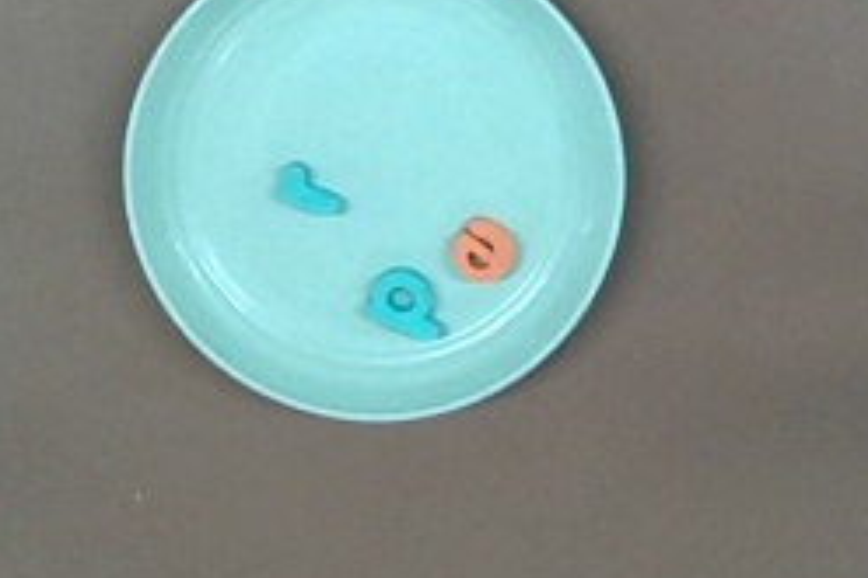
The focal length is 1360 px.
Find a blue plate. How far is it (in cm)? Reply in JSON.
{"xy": [372, 162], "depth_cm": 55.7}
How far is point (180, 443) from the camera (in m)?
0.584
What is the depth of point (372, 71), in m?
0.550
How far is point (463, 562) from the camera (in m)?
0.592
